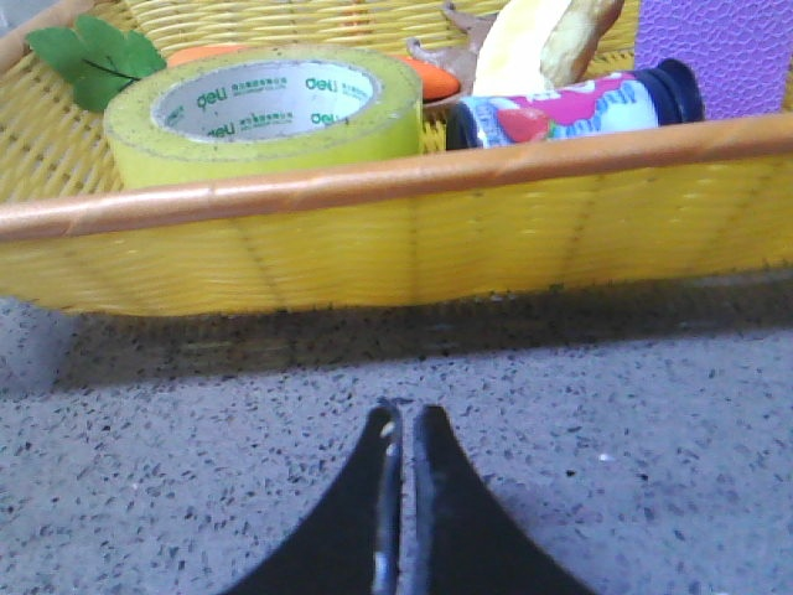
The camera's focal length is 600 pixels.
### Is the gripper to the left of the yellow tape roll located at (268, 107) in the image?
No

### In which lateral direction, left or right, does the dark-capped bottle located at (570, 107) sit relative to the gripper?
Right

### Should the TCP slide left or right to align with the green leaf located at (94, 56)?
Left

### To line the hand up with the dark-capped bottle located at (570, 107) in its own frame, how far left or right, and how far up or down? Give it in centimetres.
Right 6 cm, up 5 cm

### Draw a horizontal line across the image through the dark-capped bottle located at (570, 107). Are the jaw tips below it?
Yes

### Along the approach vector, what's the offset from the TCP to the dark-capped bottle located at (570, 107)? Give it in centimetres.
11 cm

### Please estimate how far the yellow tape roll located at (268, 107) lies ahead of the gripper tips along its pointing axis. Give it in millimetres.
172 mm

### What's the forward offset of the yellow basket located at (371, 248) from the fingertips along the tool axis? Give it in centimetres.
6 cm

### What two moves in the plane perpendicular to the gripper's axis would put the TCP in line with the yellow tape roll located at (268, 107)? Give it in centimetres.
Left 5 cm, up 5 cm

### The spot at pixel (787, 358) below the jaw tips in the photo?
No

